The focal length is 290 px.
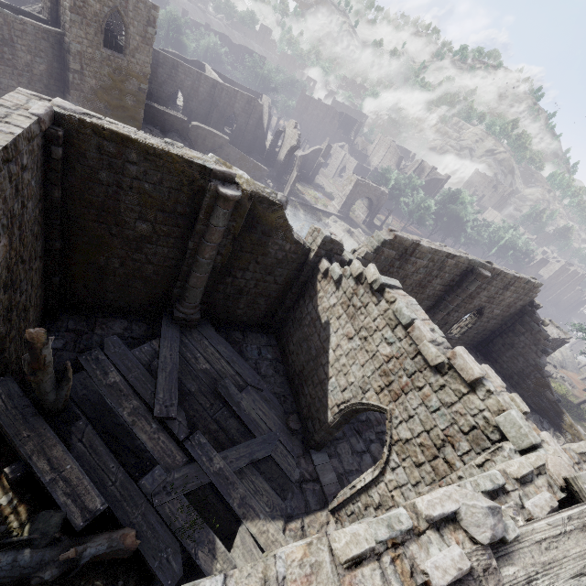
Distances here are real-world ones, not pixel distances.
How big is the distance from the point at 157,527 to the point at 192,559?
1.17m

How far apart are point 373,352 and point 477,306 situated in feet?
48.1

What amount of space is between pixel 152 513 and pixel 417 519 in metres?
6.79

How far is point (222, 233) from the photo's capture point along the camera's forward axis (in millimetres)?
9953

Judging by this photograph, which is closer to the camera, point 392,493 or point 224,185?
point 392,493

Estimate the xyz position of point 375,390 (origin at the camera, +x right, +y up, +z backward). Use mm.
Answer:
(2470, -2907, -8734)

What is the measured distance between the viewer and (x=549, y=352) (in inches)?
824

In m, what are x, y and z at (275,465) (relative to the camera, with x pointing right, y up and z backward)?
(-0.60, -5.82, -9.88)

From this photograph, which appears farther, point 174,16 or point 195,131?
point 174,16

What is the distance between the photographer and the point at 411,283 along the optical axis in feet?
51.5

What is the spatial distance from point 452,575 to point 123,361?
9.57m

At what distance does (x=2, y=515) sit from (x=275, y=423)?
286 inches

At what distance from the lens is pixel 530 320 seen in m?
22.0

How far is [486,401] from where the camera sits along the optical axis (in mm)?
6086

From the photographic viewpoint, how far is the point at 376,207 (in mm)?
49281

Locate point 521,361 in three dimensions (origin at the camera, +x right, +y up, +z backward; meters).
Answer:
(17.18, -5.13, -22.03)

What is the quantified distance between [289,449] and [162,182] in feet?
32.4

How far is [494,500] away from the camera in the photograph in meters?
3.99

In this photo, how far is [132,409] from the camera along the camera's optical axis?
337 inches

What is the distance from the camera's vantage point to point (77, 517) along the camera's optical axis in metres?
6.28

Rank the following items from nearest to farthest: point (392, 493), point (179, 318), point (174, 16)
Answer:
point (392, 493) → point (179, 318) → point (174, 16)

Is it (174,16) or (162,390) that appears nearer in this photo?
(162,390)

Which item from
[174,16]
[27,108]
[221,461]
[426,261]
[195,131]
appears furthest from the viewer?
[174,16]
